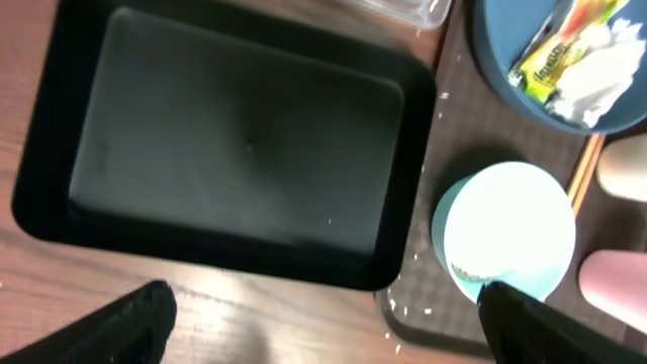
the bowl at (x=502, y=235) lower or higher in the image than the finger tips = higher
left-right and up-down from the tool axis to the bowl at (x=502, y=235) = right by 0.17 m, down by 0.11 m
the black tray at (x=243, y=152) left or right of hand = left
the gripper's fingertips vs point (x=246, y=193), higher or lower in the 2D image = lower
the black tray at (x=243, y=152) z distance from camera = 0.27 m
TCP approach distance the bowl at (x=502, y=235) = 0.18 m
